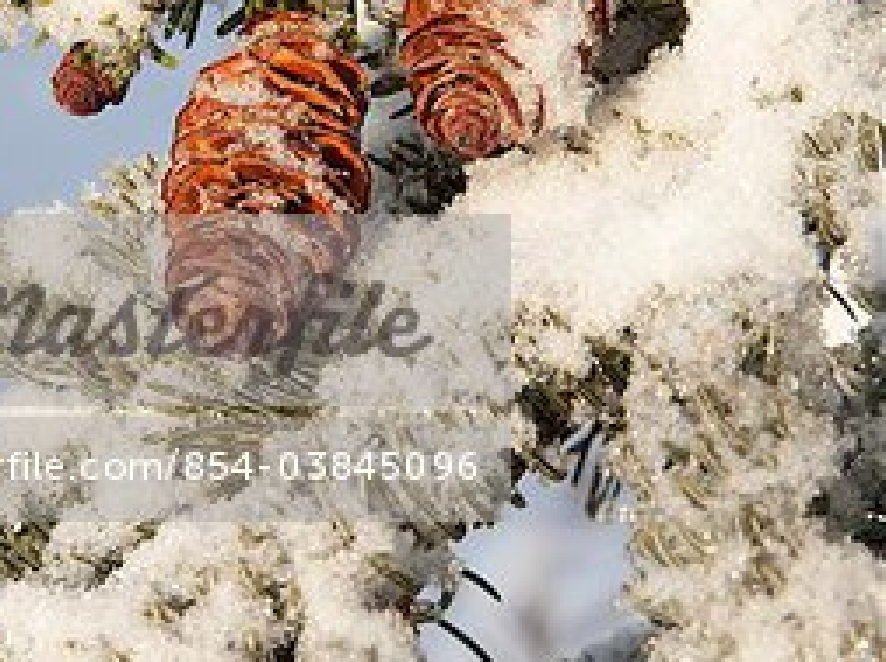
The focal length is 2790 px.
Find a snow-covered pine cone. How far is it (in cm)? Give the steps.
Pixel: (264, 183)
Edges: (225, 352), (306, 15)
Apparent size = √((306 - 225)² + (352 - 15)²) = 347 px
Real size ≈ 4.8 cm
Depth = focal length × real size / apparent size = 2790 × 4.8 / 347 = 38.6 cm
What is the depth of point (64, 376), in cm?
40.1
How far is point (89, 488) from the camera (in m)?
0.396
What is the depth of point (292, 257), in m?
0.382
